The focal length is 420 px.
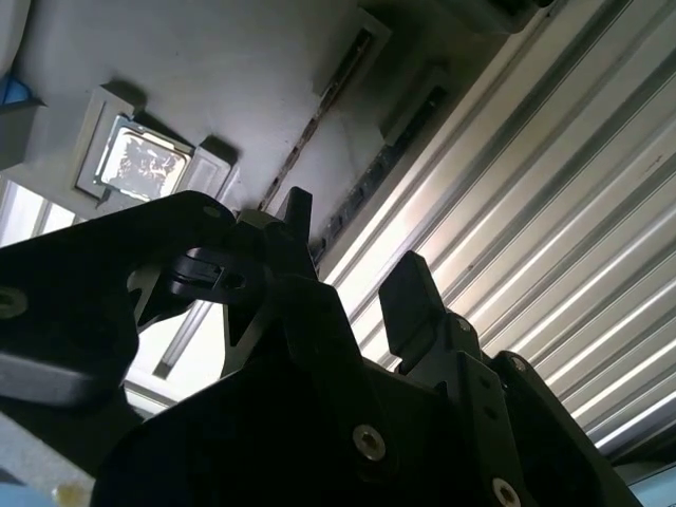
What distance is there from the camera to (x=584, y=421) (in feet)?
0.97

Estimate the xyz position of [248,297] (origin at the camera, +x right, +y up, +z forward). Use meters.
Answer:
(-0.022, -0.011, 0.104)

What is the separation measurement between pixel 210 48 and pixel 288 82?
0.117ft

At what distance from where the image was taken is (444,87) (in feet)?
0.53

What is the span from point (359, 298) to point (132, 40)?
17.1cm

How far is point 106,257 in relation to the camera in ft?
0.26

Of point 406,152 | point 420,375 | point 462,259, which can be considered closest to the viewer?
point 420,375

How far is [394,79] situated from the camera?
0.595ft

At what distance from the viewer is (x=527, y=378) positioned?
4.20 inches

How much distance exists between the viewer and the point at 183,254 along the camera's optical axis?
93 mm

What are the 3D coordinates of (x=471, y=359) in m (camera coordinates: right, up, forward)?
(0.032, -0.025, 0.098)

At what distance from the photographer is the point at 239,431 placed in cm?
6.4

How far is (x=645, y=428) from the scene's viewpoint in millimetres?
300

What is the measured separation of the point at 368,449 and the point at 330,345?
0.86 inches

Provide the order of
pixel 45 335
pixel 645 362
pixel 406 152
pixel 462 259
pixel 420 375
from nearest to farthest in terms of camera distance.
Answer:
pixel 45 335, pixel 420 375, pixel 406 152, pixel 462 259, pixel 645 362

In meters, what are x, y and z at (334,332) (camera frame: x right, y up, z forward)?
(-0.001, -0.016, 0.084)

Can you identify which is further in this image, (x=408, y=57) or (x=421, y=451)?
(x=408, y=57)

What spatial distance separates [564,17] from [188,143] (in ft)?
0.58

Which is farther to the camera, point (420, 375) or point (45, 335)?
point (420, 375)

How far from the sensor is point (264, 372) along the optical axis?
0.08m

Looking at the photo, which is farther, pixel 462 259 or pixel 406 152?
pixel 462 259

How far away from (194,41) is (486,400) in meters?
0.18

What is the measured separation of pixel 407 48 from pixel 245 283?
13.0 centimetres
